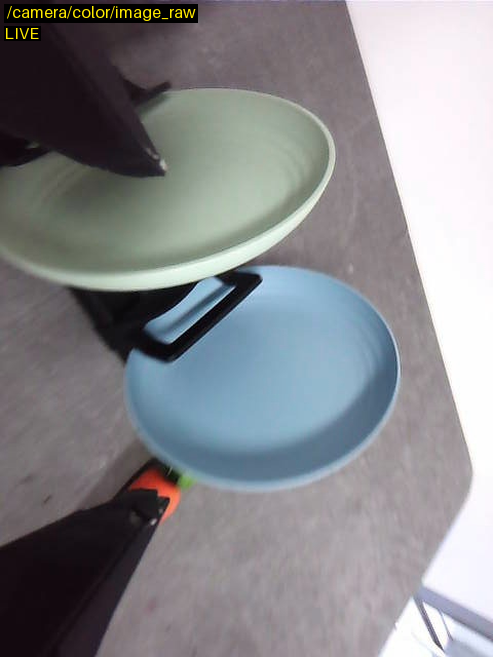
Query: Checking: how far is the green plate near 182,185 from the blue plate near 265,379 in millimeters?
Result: 155 mm
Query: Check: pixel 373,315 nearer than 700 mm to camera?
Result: yes
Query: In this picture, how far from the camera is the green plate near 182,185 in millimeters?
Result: 295 mm
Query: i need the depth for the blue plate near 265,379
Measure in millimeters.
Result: 361 mm
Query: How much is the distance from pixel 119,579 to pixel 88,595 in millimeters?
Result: 11 mm
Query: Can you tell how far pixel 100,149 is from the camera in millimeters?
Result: 113 mm
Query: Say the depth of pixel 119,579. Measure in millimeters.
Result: 100 mm
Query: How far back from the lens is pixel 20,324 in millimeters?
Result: 334 mm
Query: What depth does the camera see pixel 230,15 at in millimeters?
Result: 421 mm
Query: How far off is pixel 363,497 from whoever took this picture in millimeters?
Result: 656 mm
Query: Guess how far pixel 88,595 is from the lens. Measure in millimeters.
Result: 89 mm
